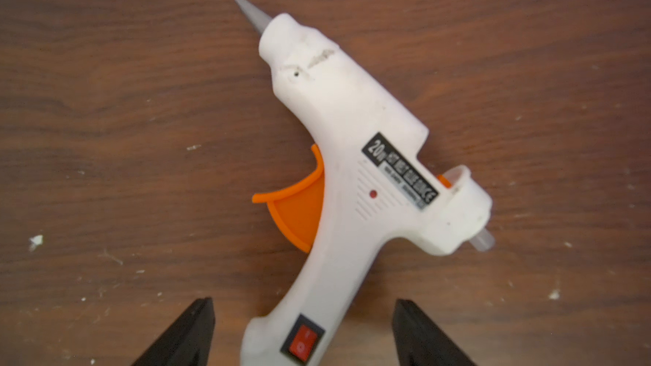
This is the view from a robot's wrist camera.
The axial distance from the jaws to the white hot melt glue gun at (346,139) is 0.020 meters.
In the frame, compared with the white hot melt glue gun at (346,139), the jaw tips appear lower.
